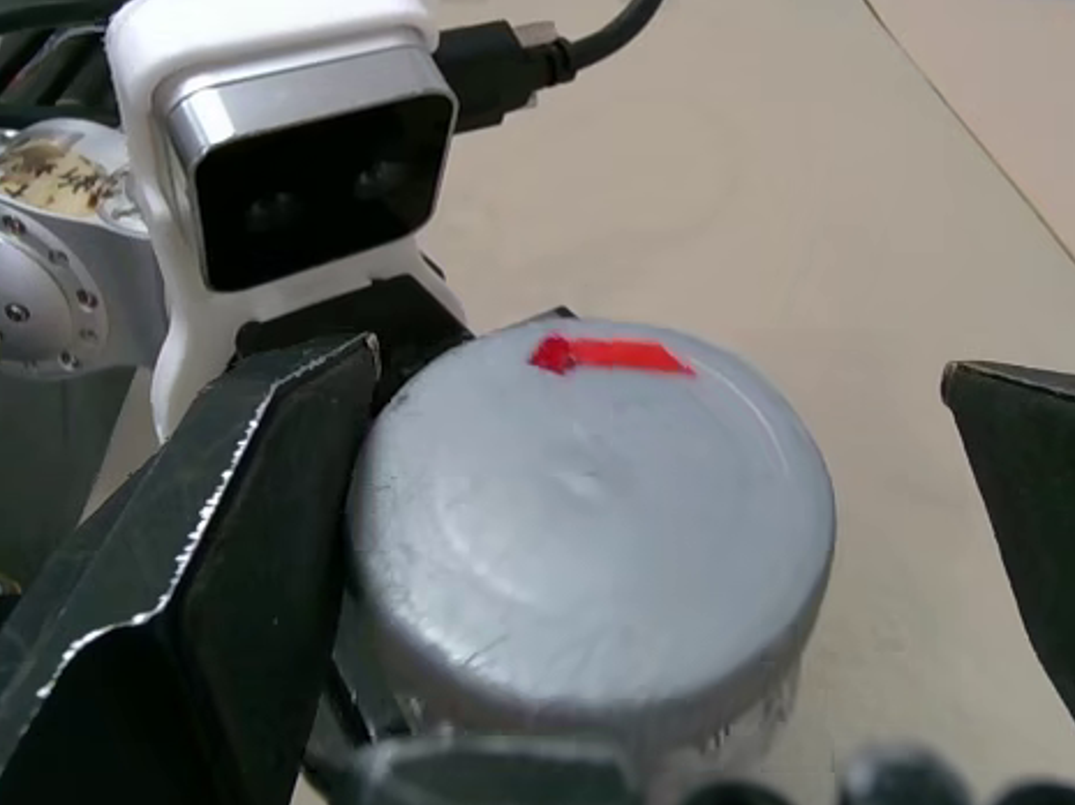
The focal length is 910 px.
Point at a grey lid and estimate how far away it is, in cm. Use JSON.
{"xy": [595, 547], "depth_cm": 7.7}
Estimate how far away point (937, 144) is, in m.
0.51
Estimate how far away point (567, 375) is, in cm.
9.7
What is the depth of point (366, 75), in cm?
13.0
